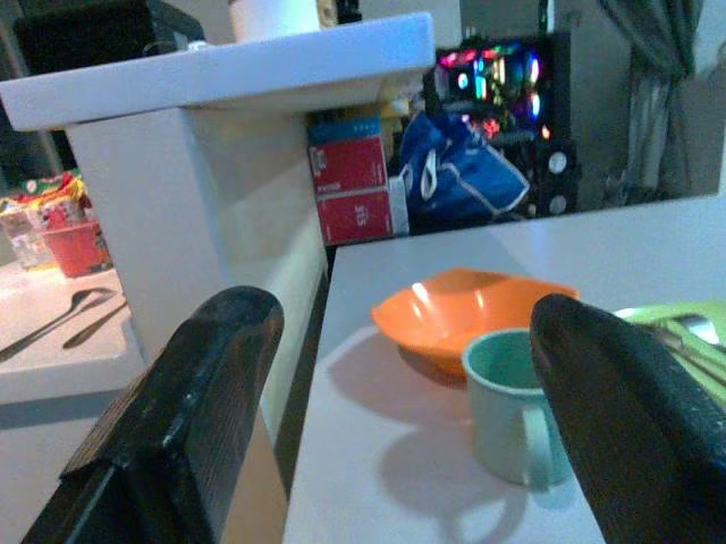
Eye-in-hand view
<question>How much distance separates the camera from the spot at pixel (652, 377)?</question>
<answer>about 6.6 centimetres</answer>
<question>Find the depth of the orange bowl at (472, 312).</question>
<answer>about 49.7 centimetres</answer>
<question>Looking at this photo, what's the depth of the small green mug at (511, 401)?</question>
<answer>about 28.5 centimetres</answer>
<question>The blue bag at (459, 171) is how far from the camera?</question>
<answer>about 95.3 centimetres</answer>
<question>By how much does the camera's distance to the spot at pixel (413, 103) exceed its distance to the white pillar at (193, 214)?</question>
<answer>about 64.6 centimetres</answer>
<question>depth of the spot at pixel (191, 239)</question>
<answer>about 36.1 centimetres</answer>
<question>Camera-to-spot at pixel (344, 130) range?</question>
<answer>about 88.9 centimetres</answer>
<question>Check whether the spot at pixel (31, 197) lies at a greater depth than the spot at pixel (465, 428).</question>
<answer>yes</answer>
